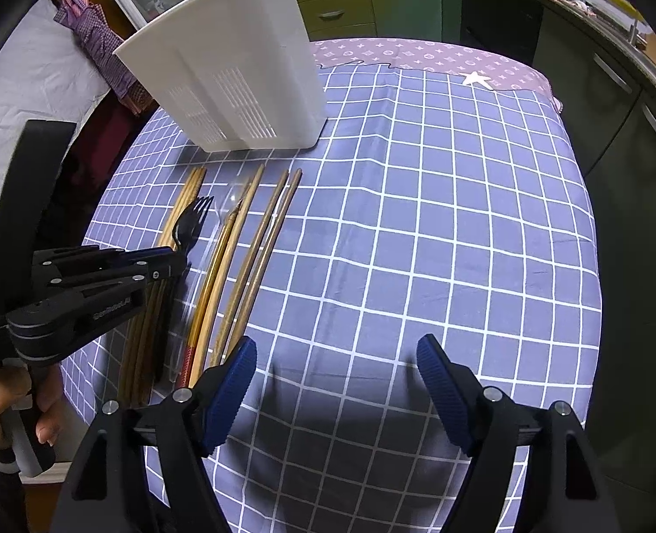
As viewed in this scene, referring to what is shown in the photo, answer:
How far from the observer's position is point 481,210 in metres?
0.165

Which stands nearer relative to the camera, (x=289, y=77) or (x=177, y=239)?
(x=289, y=77)

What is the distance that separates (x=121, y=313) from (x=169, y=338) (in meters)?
0.095

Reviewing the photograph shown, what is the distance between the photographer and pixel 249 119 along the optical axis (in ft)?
0.614

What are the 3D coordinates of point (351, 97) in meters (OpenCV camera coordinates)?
(0.023, -0.171, 0.232)

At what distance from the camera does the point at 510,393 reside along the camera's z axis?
0.405 feet

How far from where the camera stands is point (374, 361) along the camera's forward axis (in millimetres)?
151

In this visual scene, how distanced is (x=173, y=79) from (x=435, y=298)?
0.248 metres

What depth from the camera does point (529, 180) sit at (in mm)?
163

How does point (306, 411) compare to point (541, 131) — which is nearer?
point (306, 411)

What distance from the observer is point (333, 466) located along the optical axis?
13.3cm

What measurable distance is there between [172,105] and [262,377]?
0.236 m

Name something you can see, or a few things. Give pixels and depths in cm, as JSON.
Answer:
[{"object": "chopsticks", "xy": [253, 256], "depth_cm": 19.1}, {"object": "white holder", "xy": [235, 77], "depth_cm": 14.4}, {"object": "blue checked cloth", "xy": [445, 230], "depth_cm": 16.7}, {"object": "fork", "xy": [190, 224], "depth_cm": 21.0}]

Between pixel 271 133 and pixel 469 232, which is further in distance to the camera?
pixel 271 133

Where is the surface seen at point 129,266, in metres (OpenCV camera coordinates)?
(-0.120, -0.001, 0.130)

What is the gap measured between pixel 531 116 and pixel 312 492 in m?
0.375

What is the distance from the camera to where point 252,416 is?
0.506 ft

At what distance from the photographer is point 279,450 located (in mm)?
143
